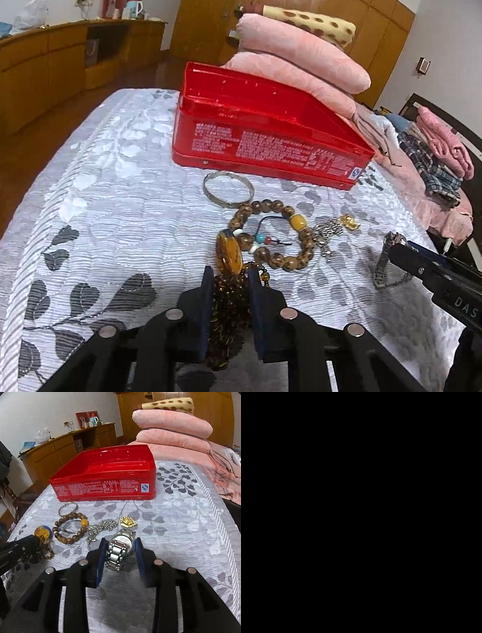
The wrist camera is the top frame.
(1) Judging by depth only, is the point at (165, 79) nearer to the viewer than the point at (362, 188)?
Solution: No.
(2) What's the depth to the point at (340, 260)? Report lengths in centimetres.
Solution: 18.2 cm.
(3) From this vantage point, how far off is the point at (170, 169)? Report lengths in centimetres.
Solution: 20.3 cm.
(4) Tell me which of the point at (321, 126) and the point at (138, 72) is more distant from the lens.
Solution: The point at (138, 72).
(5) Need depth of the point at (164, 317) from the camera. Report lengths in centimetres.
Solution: 6.7 cm.
